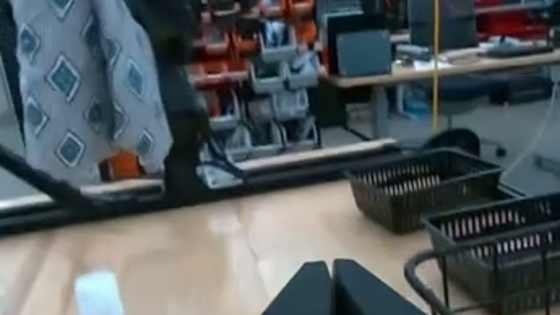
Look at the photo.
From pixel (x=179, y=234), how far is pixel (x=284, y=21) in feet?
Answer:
The distance is about 5.9 feet.
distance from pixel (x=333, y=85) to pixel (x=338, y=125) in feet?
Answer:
Approximately 5.4 feet.
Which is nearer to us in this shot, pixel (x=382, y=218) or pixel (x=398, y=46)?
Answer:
pixel (x=382, y=218)
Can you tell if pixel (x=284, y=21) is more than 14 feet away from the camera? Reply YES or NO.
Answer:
NO
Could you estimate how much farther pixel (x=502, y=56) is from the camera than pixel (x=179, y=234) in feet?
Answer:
Approximately 6.3 feet.
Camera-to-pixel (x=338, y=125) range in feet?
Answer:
That's 13.0 feet.
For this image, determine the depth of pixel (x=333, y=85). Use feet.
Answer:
Depth: 7.7 feet.
